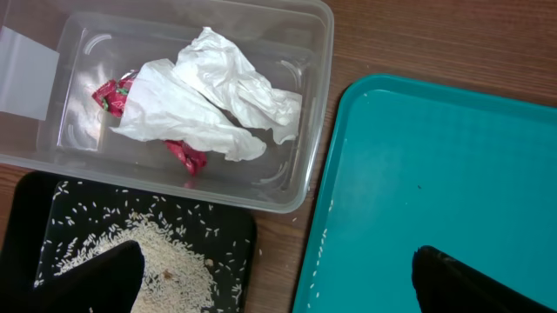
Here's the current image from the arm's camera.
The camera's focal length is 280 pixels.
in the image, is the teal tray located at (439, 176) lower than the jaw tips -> no
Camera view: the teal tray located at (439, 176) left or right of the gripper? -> right
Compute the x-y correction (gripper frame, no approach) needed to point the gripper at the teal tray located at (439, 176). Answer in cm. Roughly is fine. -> 19 centimeters right, 9 centimeters down
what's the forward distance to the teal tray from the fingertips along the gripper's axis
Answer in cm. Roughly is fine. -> about 21 centimeters
